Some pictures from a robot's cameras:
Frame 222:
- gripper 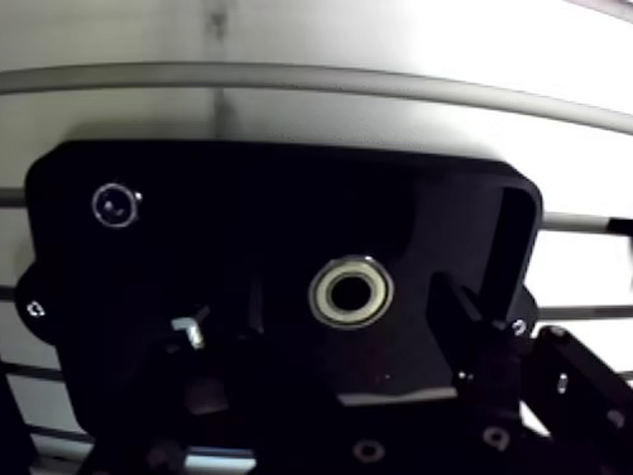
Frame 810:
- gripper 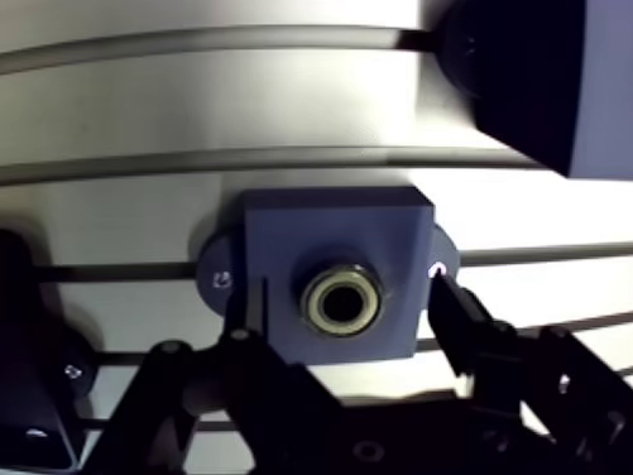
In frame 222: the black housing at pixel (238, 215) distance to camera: 17.7 cm
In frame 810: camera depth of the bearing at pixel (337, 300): 19.8 cm
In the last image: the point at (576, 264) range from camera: 24.2 cm
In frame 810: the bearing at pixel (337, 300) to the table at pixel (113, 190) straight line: 10.5 cm
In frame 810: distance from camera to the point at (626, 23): 12.2 cm
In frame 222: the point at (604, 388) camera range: 10.7 cm
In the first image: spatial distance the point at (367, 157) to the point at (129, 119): 9.0 cm
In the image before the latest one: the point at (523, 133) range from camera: 18.4 cm
